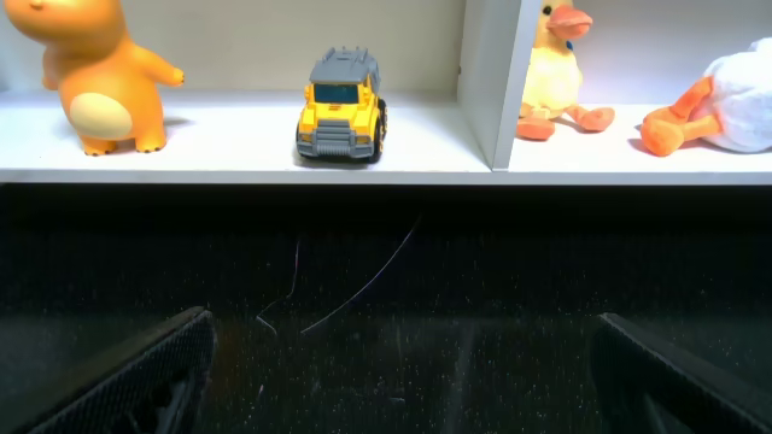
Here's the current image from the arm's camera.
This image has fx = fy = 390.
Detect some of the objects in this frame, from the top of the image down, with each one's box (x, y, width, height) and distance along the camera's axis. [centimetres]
- orange dinosaur figurine: [5, 0, 180, 156]; 27.9 cm
- yellow duck plush toy: [517, 0, 98, 140]; 33.6 cm
- white plush toy: [642, 37, 130, 120]; 29.5 cm
- yellow toy truck: [296, 47, 91, 116]; 27.1 cm

